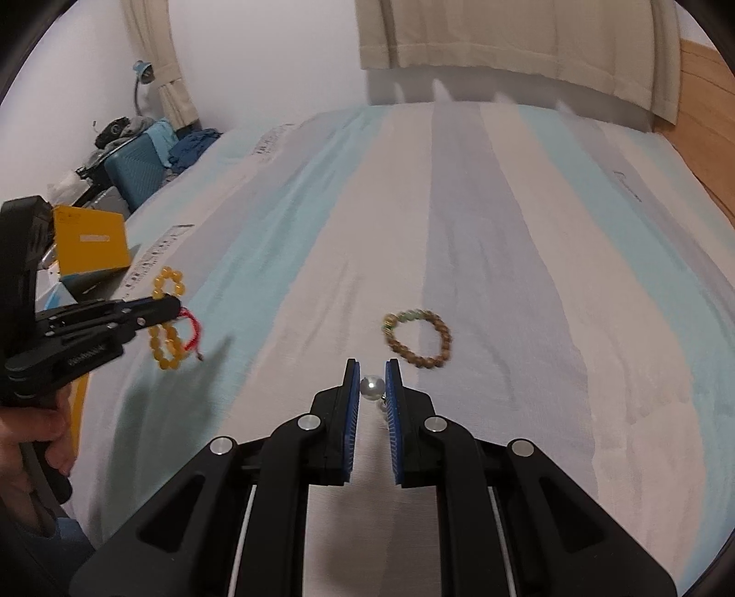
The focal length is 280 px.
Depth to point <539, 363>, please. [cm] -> 20.0 centimeters
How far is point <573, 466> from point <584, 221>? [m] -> 0.353 meters
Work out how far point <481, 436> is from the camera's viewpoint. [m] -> 0.170 meters
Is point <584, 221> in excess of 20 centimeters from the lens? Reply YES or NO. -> YES
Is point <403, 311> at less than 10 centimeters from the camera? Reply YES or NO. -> NO
